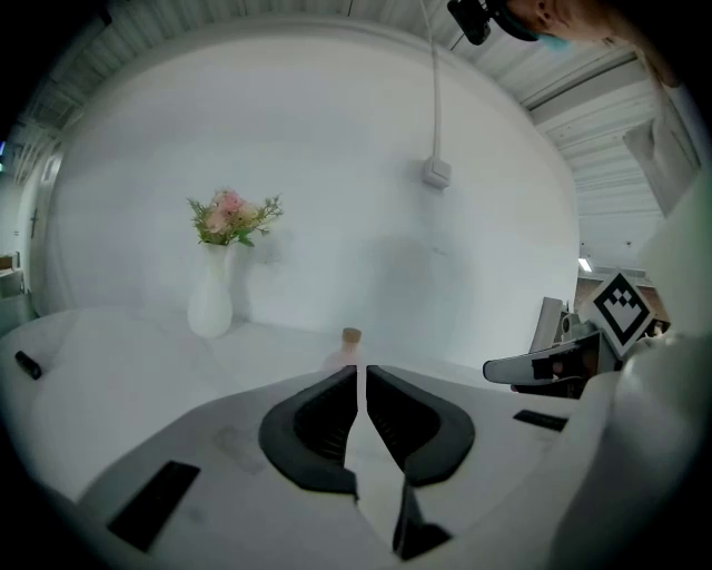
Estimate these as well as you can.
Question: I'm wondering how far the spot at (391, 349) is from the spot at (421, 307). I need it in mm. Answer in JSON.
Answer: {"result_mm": 168}

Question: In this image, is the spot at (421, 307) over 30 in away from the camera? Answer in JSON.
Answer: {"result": false}

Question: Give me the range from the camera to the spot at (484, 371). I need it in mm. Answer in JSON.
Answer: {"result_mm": 159}

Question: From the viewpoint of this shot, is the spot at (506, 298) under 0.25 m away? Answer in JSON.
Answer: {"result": false}

